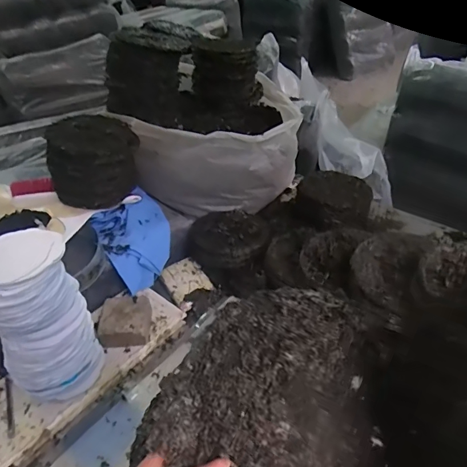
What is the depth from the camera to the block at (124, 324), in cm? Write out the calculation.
Edges: (98, 322), (151, 322)
Actual span across the view ≈ 11.5 cm
Apparent span = 151 − 98 = 53 px
Focal length ≈ 410 px
Distance from the camera = focal length × actual span / apparent span = 410 × 11.5 / 53 = 89.0 cm
